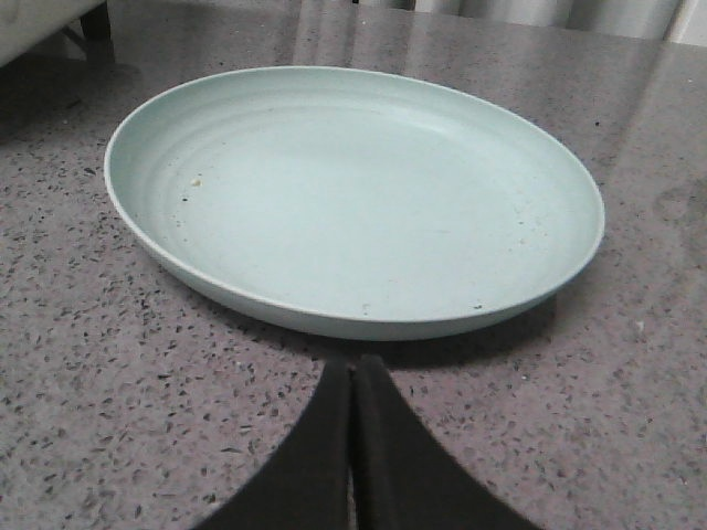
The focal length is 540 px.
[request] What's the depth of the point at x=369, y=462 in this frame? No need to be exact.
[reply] approx. 8 centimetres
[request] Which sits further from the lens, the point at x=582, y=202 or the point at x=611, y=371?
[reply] the point at x=582, y=202
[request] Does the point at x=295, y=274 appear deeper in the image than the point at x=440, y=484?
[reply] yes
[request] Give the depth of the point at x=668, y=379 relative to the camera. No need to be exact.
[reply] approx. 19 centimetres
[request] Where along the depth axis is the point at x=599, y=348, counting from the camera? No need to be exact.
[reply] approx. 20 centimetres
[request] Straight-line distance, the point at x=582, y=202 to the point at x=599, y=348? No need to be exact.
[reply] approx. 7 centimetres
